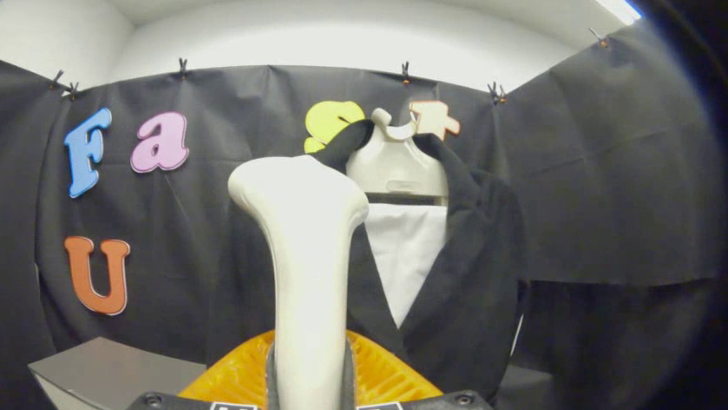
(1) Any idea how far the surface at [426, 109] is from the surface at [297, 71], in cm?
Solution: 44.3 centimetres
(2) the depth at the surface at [426, 109], in cm?
Solution: 87.2 centimetres
(3) Say how much deeper the surface at [163, 287] sits than the surface at [235, 268]. Use cm.
Solution: 32.3 centimetres
(4) Find the real distance, not the image one, between the surface at [163, 287] and the surface at [178, 361]. Use cm.
Solution: 25.5 centimetres
(5) What depth would a depth sensor at the camera report for the surface at [178, 361], in cm?
Solution: 44.5 centimetres
(6) Given the surface at [357, 291] and the surface at [297, 71], return the one farther from the camera.
Solution: the surface at [297, 71]
